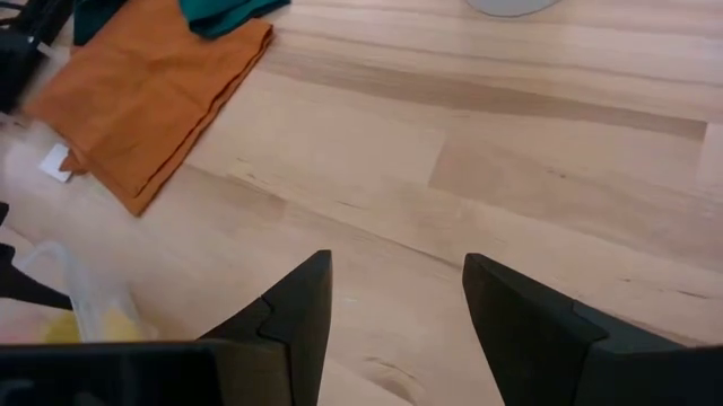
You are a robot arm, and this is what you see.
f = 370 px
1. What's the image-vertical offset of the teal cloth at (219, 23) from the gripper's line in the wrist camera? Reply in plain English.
The end-effector-frame vertical offset from the gripper line to the teal cloth at (219, 23) comes out to 10.4 centimeters up.
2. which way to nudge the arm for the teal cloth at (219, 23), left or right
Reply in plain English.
To grasp the teal cloth at (219, 23), the jaws have to slide left.
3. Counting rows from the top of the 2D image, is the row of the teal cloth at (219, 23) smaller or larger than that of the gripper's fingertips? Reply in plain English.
The row number is smaller for the teal cloth at (219, 23).
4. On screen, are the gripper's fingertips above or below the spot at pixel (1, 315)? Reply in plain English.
In the picture, the gripper's fingertips are above the spot at pixel (1, 315).
